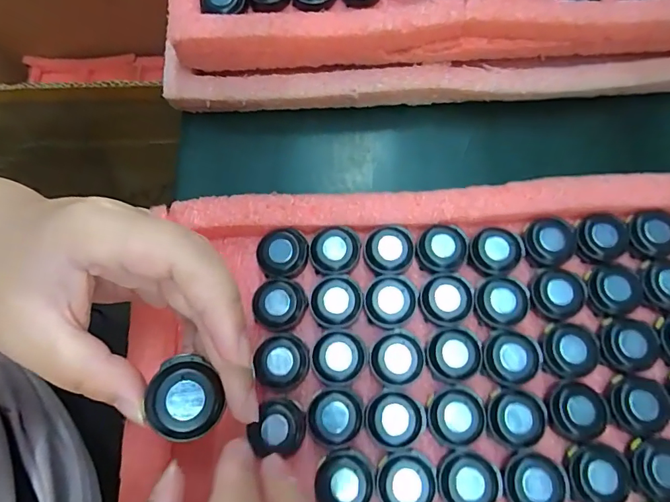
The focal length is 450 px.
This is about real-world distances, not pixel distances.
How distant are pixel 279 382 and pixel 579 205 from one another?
0.657 feet

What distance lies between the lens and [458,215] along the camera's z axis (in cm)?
26.5

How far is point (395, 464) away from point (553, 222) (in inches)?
6.43

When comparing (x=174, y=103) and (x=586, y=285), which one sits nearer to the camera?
(x=586, y=285)

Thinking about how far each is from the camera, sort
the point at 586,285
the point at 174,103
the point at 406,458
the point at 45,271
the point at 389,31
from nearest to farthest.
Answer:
1. the point at 45,271
2. the point at 406,458
3. the point at 586,285
4. the point at 389,31
5. the point at 174,103

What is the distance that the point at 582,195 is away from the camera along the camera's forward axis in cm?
26.5

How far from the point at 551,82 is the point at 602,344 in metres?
0.172

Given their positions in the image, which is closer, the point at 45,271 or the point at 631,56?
the point at 45,271

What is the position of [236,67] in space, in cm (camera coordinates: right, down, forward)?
(-6.7, -12.6, 30.8)

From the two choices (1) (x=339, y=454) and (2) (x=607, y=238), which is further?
(2) (x=607, y=238)

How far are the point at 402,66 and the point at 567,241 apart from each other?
158 millimetres

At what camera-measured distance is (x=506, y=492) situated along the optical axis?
0.222m

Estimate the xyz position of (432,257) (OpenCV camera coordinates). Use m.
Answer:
(0.056, 0.004, 0.259)

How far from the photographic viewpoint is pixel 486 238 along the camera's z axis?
26.3 cm

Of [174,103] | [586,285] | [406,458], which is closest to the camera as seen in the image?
[406,458]

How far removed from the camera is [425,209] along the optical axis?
0.266 m

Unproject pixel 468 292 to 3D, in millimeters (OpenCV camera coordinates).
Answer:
(75, 23, 252)

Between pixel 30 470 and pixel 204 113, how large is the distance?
0.887 feet

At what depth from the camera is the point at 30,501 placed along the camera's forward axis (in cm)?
28.9

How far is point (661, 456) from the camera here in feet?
0.733

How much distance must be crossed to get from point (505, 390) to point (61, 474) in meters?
0.301

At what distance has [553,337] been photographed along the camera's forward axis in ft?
0.798

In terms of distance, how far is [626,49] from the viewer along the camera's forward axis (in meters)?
0.301
